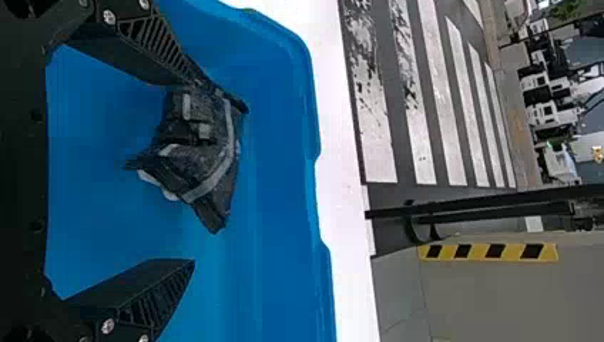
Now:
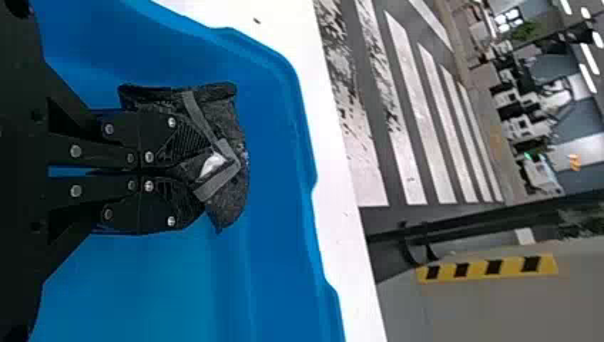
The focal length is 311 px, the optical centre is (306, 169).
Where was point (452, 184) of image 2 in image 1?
[465, 167]
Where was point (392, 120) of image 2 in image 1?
[410, 97]
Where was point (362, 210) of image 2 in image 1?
[369, 185]
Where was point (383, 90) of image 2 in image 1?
[404, 66]
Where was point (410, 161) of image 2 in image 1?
[425, 141]
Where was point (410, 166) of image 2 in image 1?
[424, 145]
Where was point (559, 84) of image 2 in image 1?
[595, 70]
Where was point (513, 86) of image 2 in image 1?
[544, 69]
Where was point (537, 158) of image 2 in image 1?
[559, 147]
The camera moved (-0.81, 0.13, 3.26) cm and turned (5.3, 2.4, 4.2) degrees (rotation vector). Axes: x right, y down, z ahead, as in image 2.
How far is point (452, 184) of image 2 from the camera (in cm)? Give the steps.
Same point in image 1: (465, 167)
Lens distortion: small
Corrected for the turn = (465, 167) rotated by (-5.3, -2.4, -4.2) degrees = (450, 185)
Parallax in x = 450 − 452 = -2 px, too small to triangulate
Estimated depth ≈ 336.3 cm
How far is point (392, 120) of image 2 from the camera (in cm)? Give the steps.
Same point in image 1: (410, 97)
Lens distortion: small
Corrected for the turn = (410, 97) rotated by (-5.3, -2.4, -4.2) degrees = (390, 121)
Parallax in x = 390 − 392 = -2 px, too small to triangulate
Estimated depth ≈ 267.3 cm
